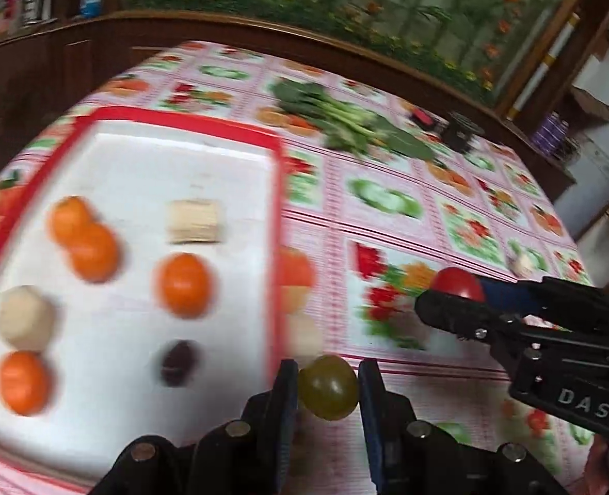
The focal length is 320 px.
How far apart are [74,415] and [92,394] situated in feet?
0.05

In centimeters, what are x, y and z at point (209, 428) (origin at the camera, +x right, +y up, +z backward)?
(-5.1, -9.1, -13.8)

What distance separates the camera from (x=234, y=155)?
29.8 cm

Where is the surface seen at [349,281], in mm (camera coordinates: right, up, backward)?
(34, -25, -236)

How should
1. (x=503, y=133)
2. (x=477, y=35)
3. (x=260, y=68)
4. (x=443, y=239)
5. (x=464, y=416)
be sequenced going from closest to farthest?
(x=464, y=416) < (x=443, y=239) < (x=260, y=68) < (x=477, y=35) < (x=503, y=133)

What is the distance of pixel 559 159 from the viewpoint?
1273 mm

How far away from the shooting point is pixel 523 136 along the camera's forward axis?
4.055ft

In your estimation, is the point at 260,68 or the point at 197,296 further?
the point at 260,68

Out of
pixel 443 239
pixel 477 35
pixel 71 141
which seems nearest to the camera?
pixel 71 141

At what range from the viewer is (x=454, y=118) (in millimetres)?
496

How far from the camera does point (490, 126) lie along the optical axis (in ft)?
4.05

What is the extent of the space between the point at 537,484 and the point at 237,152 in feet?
1.05

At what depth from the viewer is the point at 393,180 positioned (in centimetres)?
35.8

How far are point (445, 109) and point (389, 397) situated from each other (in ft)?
4.74

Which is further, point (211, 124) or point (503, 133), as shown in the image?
point (503, 133)

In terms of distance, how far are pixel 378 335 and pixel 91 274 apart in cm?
19.2

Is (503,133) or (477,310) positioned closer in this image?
(477,310)

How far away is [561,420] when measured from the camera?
0.654 ft

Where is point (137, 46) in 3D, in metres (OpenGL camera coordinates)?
(-0.688, 0.838, -0.971)

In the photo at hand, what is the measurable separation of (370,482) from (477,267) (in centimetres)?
24.9

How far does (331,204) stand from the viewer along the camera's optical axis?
0.29 m

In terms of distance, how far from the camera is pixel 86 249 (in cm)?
15.2
